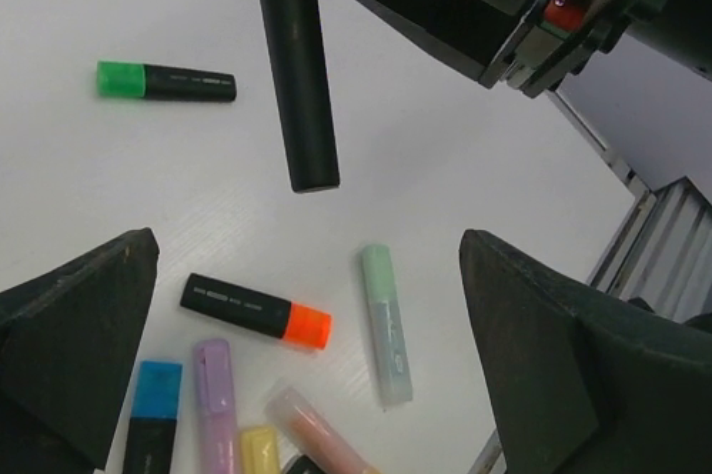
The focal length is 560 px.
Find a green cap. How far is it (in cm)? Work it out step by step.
Position in the image: (117, 77)
Edge pixels: (97, 79), (144, 79)
Size in pixels = 144 - 97 = 47 px
Real size ≈ 3.2 cm
Depth = focal length * real size / size in pixels = 560 * 3.2 / 47 = 38.1 cm
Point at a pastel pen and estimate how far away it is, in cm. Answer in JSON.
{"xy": [291, 411], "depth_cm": 36.3}
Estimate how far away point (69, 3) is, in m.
0.428
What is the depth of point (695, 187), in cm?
68.0
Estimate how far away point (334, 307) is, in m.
0.420
